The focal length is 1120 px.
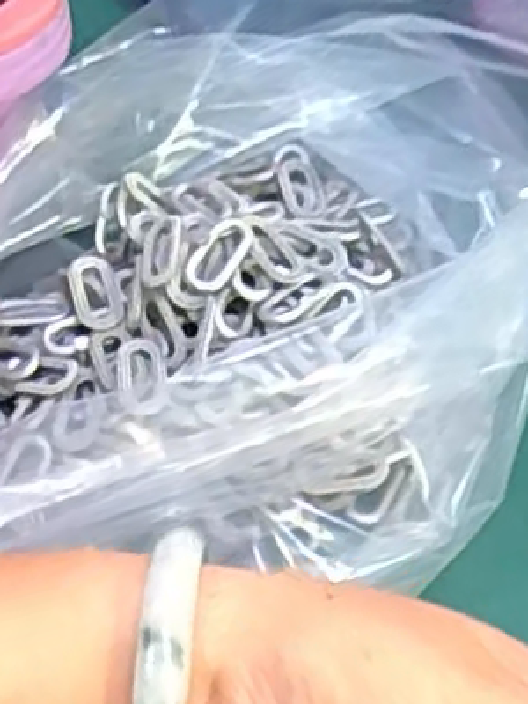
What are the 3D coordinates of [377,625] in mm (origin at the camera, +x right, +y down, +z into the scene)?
(21, 51, 208)

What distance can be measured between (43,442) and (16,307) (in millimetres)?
61

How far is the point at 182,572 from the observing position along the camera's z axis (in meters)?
0.224

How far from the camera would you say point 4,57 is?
324 millimetres

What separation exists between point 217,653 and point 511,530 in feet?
0.430

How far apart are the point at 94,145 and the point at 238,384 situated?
0.322 feet

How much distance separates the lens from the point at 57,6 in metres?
0.338

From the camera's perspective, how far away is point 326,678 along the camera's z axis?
0.203 meters

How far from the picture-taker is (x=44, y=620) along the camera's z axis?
0.726ft

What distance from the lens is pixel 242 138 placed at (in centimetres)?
38.0

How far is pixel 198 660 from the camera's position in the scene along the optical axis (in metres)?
0.213

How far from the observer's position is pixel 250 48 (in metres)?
0.368

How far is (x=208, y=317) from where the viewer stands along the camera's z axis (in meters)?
0.325

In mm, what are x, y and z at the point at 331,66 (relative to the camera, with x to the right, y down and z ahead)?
(22, -93, 375)

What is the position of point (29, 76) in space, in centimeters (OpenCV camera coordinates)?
(-7.0, -8.1, 33.4)
